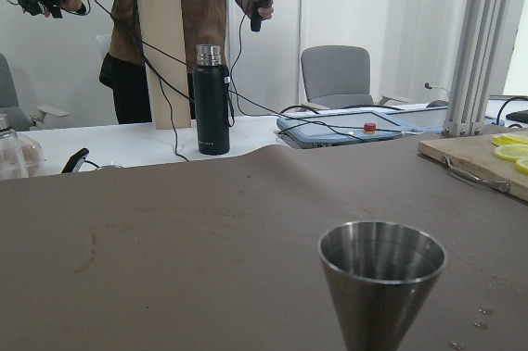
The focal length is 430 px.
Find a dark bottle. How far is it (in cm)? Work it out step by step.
Pixel: (211, 74)
Edge pixels: (195, 100), (227, 99)
Apparent size = √((227 − 195)² + (100 − 99)²) = 32 px
True size ≈ 6.8 cm
Distance = focal length × true size / apparent size = 430 × 6.8 / 32 = 91.4 cm
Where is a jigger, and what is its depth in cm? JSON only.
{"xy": [382, 266], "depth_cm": 17.7}
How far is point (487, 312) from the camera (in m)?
0.314
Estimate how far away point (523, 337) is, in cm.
29.1
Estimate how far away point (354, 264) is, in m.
0.175
